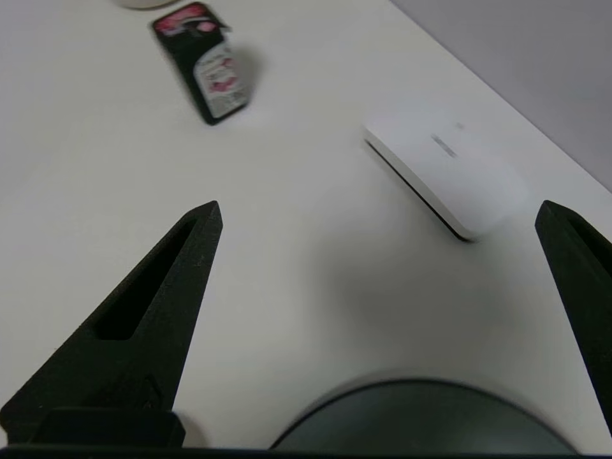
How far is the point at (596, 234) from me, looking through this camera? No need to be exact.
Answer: 101 mm
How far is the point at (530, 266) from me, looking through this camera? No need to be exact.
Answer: 305 mm
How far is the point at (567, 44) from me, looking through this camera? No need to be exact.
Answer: 281 mm
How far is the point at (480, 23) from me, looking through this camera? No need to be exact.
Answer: 339 mm
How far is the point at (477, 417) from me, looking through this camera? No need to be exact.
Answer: 243 mm
